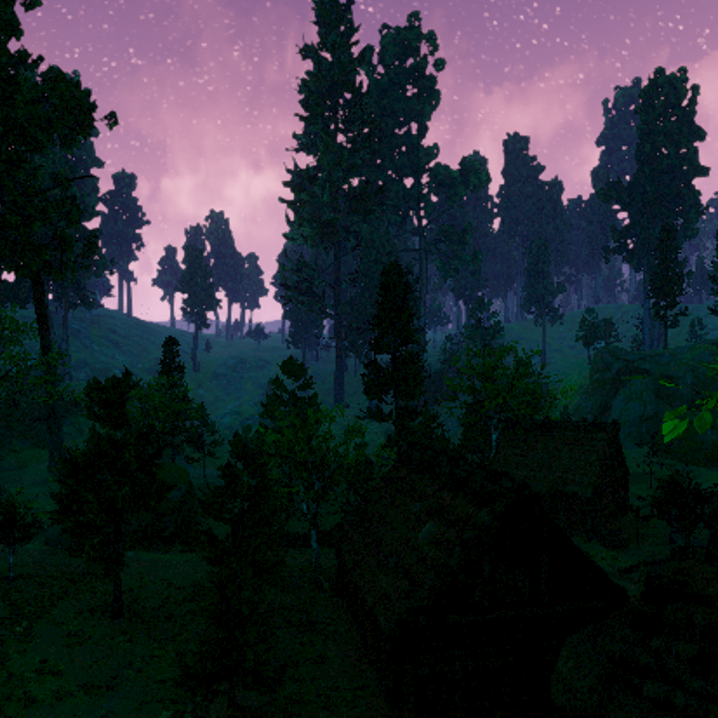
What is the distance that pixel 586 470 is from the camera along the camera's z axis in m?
39.6

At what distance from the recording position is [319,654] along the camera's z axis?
21.9 meters

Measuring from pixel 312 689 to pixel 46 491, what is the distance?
136ft

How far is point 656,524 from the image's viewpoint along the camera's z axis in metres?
41.6

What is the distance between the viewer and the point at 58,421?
55.6m

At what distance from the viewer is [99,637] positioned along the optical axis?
22.1 meters

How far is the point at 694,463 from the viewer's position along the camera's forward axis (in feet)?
190

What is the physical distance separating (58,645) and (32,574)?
12041 millimetres

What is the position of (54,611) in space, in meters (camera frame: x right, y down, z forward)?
(-14.78, 12.35, 25.15)

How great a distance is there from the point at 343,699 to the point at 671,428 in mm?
17586

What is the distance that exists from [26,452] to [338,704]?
5854 cm

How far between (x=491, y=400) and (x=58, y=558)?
121ft

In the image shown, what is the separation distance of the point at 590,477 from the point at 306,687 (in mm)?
26888

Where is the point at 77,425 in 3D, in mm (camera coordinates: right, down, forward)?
(-36119, 8978, 69717)

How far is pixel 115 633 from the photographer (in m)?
22.4

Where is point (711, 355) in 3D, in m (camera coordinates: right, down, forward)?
(44.03, 0.31, 71.47)

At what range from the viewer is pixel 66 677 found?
19840 mm

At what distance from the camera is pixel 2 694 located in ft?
61.2
